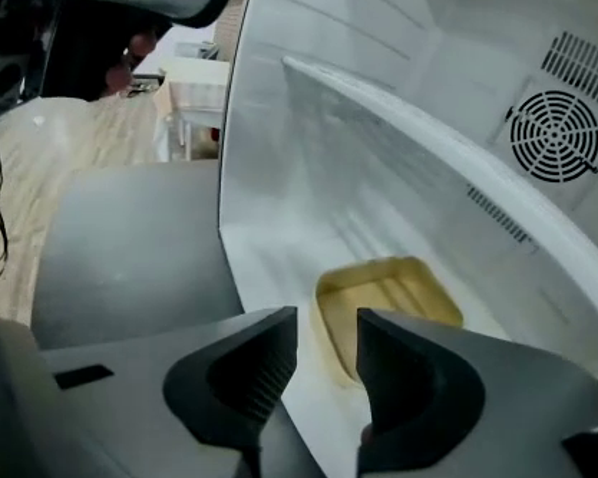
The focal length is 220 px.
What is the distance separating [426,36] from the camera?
15.2 cm

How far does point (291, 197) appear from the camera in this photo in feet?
0.935

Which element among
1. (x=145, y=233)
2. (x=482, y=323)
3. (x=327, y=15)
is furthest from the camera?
(x=145, y=233)

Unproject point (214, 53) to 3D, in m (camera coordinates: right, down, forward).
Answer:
(-0.931, -1.798, 1.652)

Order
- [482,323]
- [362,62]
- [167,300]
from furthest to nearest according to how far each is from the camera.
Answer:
[167,300]
[482,323]
[362,62]

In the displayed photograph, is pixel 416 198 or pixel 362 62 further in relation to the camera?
pixel 416 198

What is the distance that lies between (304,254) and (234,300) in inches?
4.39

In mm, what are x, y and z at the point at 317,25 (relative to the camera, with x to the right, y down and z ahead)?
(9, -178, 128)

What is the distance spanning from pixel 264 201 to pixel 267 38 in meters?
0.183

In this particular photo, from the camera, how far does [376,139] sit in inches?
9.94

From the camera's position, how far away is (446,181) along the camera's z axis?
0.654ft

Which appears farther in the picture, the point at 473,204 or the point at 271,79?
the point at 473,204

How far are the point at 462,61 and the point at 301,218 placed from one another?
29.3 centimetres

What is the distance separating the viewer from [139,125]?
1.778 meters

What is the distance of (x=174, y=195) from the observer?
0.374m

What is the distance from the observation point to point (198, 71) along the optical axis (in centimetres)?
100.3

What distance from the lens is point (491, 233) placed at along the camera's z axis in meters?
0.169

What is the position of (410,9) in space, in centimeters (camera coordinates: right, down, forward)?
(10.8, -23.2, 12.5)

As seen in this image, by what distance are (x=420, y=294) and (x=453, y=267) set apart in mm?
57

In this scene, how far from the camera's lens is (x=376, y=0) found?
0.116m

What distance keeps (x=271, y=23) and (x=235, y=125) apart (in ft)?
0.311

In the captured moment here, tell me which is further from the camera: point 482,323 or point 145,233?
point 145,233

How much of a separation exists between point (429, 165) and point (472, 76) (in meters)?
0.112
